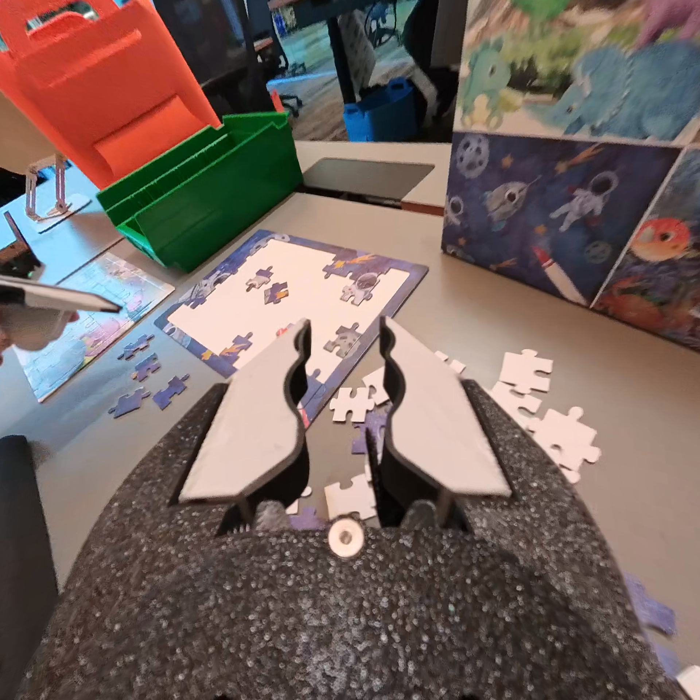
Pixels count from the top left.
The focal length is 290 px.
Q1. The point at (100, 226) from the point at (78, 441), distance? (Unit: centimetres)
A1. Approximately 64.5 cm

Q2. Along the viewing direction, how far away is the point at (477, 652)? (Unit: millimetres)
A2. Approximately 40 mm

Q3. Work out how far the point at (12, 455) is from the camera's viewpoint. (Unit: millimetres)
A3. Approximately 303 mm

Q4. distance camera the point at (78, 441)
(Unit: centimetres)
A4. Approximately 30.8 cm

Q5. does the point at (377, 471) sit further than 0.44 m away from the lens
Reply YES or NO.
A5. NO

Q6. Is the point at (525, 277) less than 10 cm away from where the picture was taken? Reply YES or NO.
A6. NO

